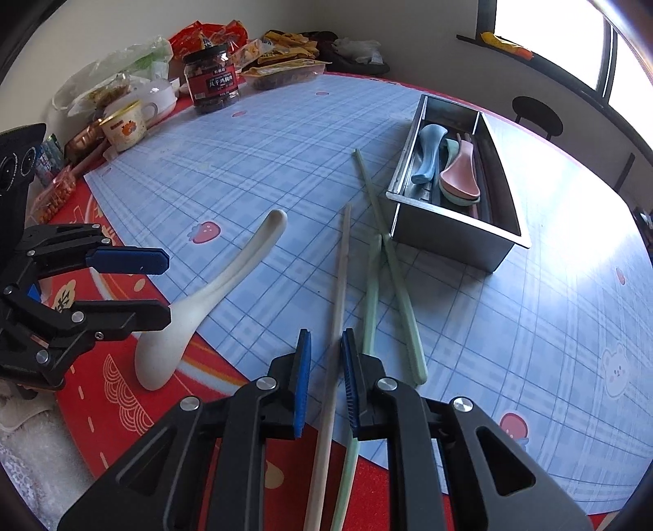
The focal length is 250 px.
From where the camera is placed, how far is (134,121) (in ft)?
1.03

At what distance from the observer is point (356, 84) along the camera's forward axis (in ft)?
1.43

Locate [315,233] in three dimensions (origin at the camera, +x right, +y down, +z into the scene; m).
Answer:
(-0.007, -0.027, 0.179)

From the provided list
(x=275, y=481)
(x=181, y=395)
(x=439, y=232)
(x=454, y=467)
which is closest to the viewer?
(x=454, y=467)

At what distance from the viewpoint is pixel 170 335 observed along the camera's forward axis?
4.72 inches

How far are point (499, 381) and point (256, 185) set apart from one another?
0.801 feet

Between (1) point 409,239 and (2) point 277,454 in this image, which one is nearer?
(2) point 277,454

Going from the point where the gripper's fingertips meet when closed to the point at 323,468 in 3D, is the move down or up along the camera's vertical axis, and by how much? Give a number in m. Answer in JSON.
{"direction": "down", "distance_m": 0.057}

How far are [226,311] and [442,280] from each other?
0.14 m

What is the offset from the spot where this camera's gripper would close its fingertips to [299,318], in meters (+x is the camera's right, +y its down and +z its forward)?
(-0.016, -0.010, 0.012)

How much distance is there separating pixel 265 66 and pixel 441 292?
2.100 feet

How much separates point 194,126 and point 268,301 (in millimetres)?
391

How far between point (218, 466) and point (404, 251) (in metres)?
0.16

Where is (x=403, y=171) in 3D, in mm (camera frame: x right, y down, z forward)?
(52, -67, 152)

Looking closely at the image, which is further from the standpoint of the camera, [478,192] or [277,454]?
[478,192]

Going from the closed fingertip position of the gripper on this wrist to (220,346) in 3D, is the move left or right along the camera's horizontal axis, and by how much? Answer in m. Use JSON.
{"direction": "left", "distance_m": 0.062}

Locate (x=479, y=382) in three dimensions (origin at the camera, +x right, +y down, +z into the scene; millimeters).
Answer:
(87, 62, 112)

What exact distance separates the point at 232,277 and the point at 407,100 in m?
0.44

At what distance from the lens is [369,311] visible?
13.9 cm

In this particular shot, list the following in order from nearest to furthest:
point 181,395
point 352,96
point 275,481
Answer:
point 275,481, point 181,395, point 352,96

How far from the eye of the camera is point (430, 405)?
0.232 ft

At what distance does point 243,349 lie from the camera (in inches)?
5.18

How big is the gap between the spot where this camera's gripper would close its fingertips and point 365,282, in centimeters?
4.5

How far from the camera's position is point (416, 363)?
11.7cm

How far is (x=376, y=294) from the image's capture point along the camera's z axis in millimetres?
145

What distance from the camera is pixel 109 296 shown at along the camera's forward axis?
154mm

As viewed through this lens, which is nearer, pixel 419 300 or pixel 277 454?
pixel 277 454
